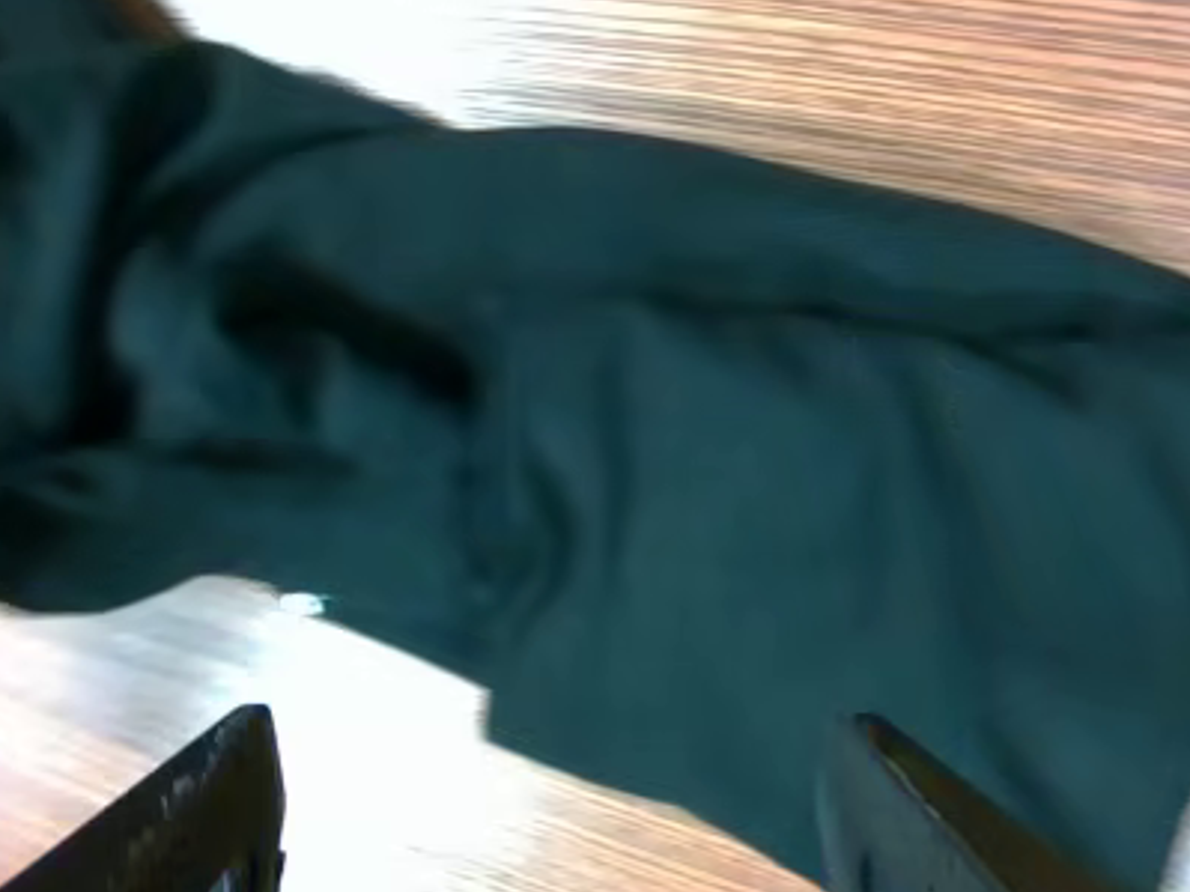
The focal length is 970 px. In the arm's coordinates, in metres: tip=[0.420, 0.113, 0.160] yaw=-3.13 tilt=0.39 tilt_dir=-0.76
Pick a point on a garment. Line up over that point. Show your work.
Garment: at (738, 443)
Where the gripper would land: (748, 448)
Error right in the image: about -0.003 m
Error up in the image: about 0.001 m
Image right, in the arm's axes = (cos(yaw), sin(yaw)) = (cos(-3.13), sin(-3.13)) = (-1.000, -0.012)
Image up, in the arm's axes = (-sin(yaw), cos(yaw)) = (0.012, -1.000)
Move = error right * image right + error up * image up = -0.003 * (-1.000, -0.012) + 0.001 * (0.012, -1.000) = (0.003, -0.001) m
New position = tip + move = (0.420, 0.113) + (0.003, -0.001) = (0.423, 0.112) m
Length of the move = sqrt(0.003^2 + (-0.001)^2) = 0.003 m
Already lined up (within 0.02 m)? 0.003 < 0.02, so yes
